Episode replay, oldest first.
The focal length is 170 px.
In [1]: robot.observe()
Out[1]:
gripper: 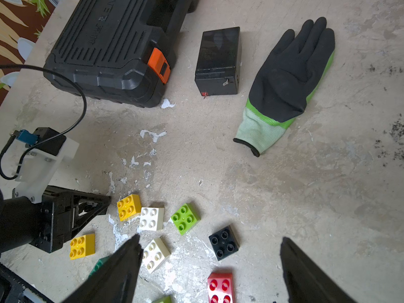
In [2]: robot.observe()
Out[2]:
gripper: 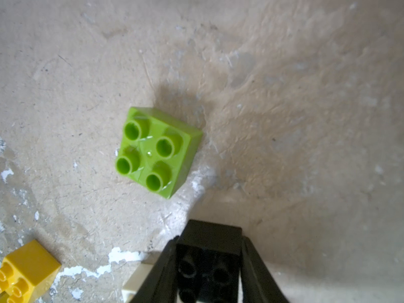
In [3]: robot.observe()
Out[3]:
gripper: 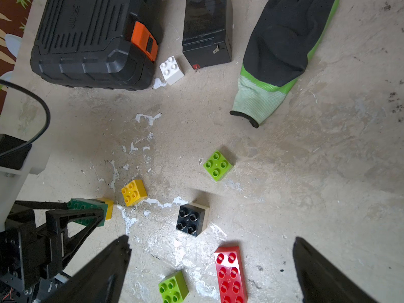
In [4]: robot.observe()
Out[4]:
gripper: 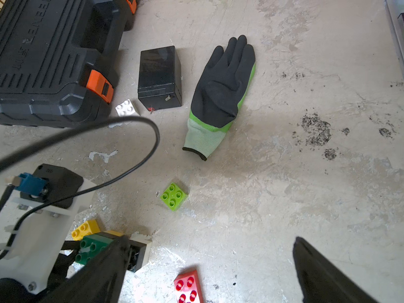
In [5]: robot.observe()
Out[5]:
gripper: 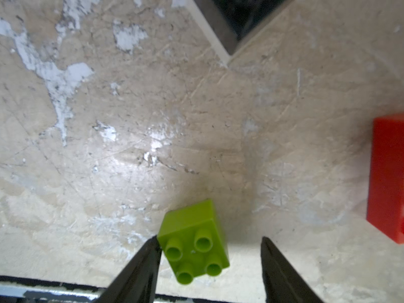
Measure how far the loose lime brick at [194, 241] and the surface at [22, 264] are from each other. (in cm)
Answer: 12.9 centimetres
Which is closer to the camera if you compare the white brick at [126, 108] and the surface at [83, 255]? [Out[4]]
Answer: The surface at [83, 255]
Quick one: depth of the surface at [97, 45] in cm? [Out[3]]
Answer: 29.1 centimetres
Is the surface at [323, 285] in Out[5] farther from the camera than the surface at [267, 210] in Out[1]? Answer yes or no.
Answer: No
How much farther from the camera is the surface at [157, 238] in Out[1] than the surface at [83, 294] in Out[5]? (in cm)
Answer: 15.8 centimetres
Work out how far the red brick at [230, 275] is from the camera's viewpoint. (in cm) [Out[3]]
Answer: 21.9 centimetres
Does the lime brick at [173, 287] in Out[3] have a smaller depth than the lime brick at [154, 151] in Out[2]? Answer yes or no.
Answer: No
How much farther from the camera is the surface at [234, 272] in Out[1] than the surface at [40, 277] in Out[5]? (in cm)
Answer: 11.5 centimetres
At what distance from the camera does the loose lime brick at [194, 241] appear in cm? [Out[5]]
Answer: 8.6 centimetres
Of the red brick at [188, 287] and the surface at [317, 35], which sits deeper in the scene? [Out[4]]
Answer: The surface at [317, 35]
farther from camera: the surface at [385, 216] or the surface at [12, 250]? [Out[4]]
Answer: The surface at [385, 216]
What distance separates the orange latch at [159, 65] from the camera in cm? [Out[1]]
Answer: 31.7 centimetres
